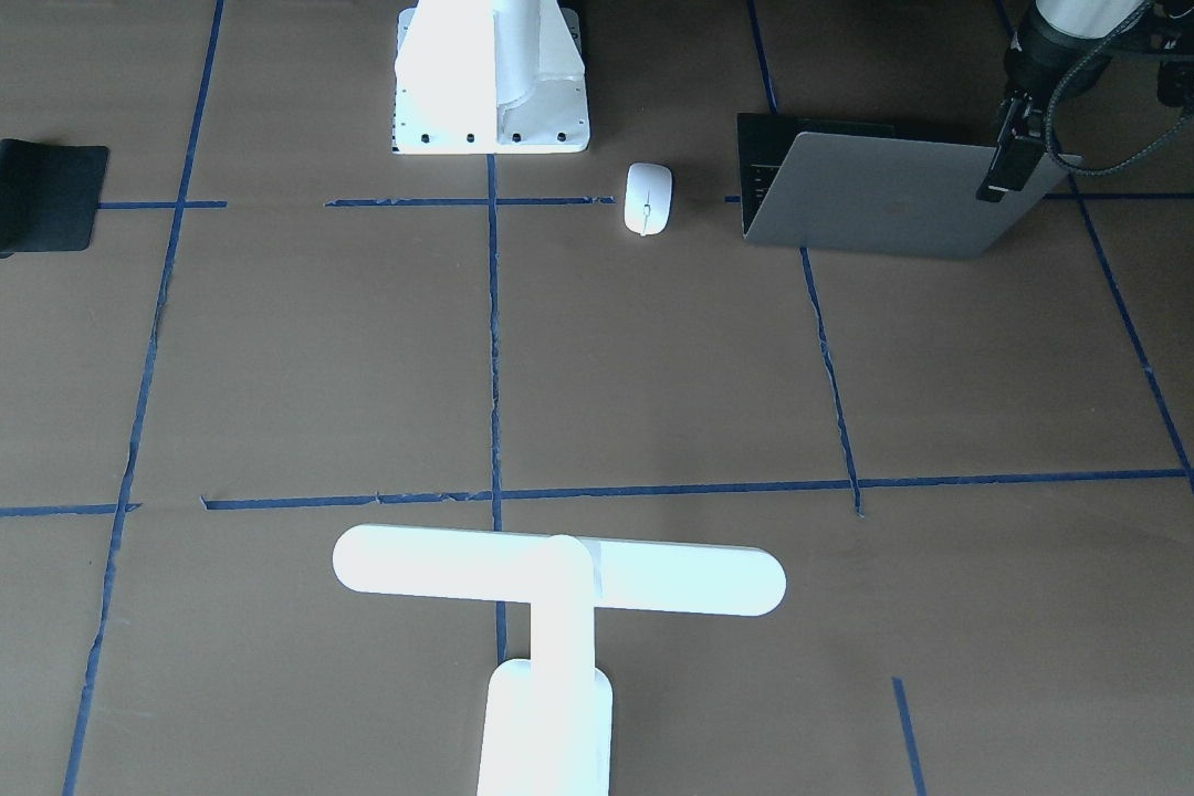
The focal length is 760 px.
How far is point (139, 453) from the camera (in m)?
0.840
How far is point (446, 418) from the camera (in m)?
0.871
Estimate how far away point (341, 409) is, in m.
0.871
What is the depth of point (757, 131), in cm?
106.3
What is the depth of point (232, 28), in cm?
110.5
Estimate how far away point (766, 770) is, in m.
0.732
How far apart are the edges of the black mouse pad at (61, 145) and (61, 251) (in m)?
0.160
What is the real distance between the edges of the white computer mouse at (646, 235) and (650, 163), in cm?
11.0
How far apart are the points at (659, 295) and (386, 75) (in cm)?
50.5
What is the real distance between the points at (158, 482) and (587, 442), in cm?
46.8
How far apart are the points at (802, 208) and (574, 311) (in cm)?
29.4
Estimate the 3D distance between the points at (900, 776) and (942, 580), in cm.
20.6
